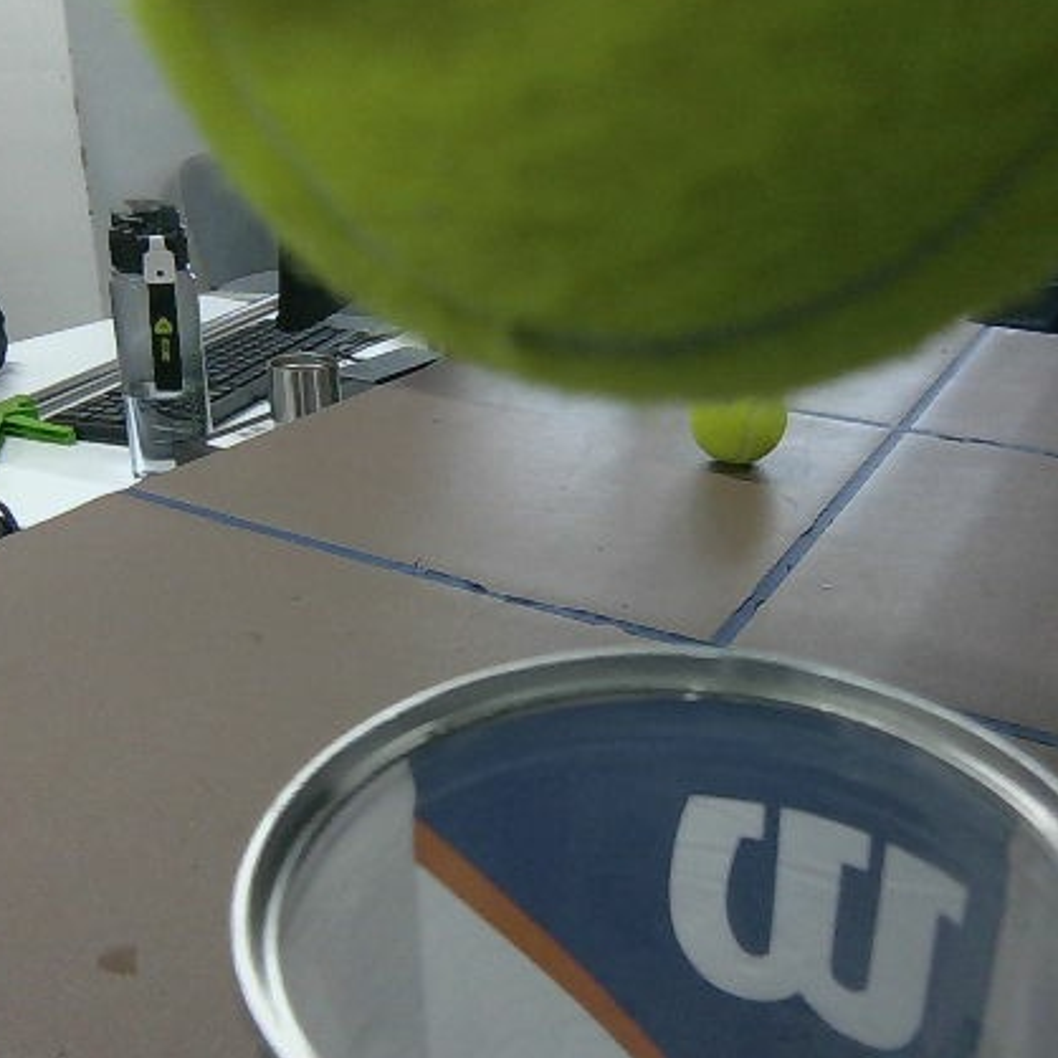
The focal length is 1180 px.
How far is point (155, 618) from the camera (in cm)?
58.8
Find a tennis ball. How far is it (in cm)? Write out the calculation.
Location: (740, 431)
Endpoints: (694, 432), (783, 432)
Apparent span = 783 - 694 = 89 px
Physical span ≈ 5.9 cm
Depth = focal length * physical span / apparent span = 1180 * 5.9 / 89 = 78.2 cm
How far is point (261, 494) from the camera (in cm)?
74.0
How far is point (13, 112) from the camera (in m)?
2.190
